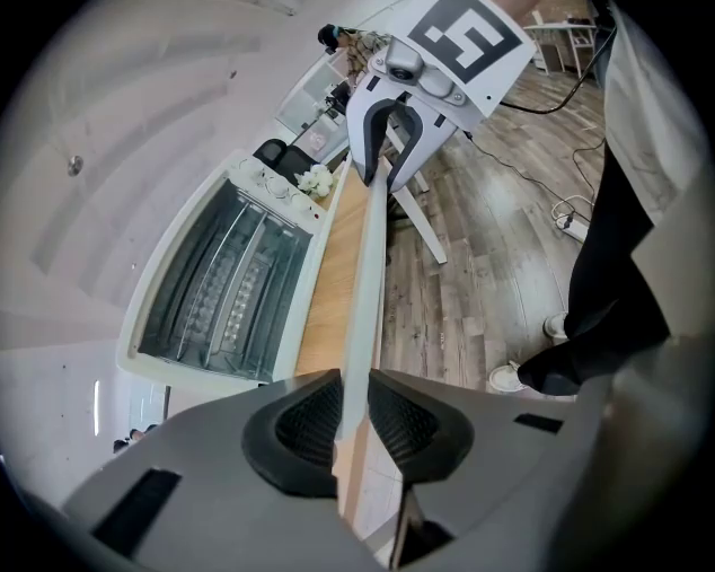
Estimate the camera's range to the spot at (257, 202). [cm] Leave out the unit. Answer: 28.8
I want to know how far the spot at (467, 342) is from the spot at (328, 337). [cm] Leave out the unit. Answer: 78.2
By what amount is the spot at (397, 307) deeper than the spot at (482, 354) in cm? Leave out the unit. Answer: 42.0
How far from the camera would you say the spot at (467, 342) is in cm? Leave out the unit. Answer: 73.2
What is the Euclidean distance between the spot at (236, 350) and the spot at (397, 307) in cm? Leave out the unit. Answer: 96.2
